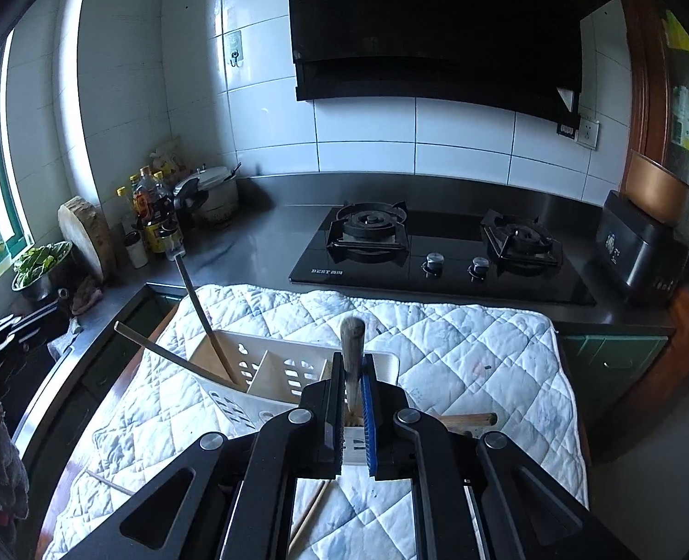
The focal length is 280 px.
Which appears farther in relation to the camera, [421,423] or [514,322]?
[514,322]

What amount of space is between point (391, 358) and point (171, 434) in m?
0.330

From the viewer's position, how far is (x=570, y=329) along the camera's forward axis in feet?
1.511

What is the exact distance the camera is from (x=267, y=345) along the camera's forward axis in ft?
0.872

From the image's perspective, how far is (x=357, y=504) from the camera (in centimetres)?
23.7

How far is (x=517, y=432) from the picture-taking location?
0.914 feet

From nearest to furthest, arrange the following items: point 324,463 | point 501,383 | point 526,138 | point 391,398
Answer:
1. point 324,463
2. point 391,398
3. point 501,383
4. point 526,138

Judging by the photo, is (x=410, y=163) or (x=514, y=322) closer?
(x=514, y=322)

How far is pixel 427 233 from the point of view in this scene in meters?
0.770

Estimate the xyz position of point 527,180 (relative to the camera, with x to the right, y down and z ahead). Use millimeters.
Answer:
(626, -348, 782)

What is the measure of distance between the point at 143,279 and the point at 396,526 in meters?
0.845

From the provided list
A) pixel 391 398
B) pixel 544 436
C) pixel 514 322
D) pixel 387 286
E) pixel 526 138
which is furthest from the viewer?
pixel 526 138

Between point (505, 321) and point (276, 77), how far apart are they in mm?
973

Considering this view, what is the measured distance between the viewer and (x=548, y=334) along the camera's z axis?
40.0cm

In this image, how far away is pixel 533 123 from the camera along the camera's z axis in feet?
2.167

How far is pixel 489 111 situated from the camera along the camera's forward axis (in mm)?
691

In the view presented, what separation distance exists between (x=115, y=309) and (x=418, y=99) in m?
1.070

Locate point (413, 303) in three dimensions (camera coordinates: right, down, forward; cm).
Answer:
(12.5, 4.2, 50.1)

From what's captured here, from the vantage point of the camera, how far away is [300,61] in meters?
0.650

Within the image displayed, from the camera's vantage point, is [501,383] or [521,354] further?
[521,354]

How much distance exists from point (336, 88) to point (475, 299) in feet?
2.298

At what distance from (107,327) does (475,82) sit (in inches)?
47.11

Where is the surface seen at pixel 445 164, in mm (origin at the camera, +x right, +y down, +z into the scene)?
(330, -382, 838)
